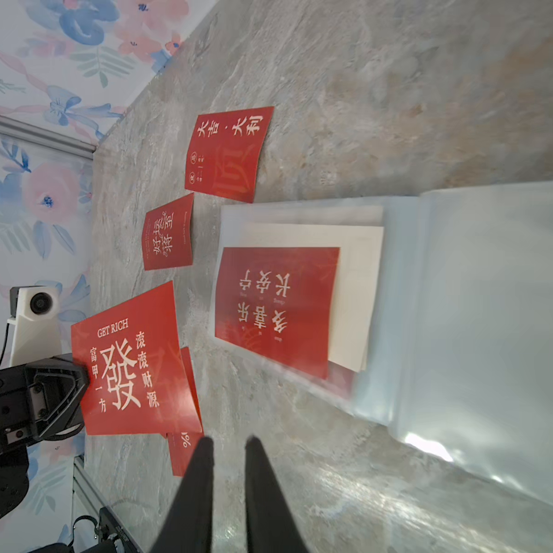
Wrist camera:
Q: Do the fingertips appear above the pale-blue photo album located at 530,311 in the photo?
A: No
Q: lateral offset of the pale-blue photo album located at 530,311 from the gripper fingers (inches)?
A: Right: 5.8 in
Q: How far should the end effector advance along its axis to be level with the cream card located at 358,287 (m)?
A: 0.130 m
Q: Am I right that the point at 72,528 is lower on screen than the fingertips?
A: Yes
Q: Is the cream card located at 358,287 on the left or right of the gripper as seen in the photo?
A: Right
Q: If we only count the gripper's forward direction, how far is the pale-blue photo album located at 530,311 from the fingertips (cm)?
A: 6.9 cm
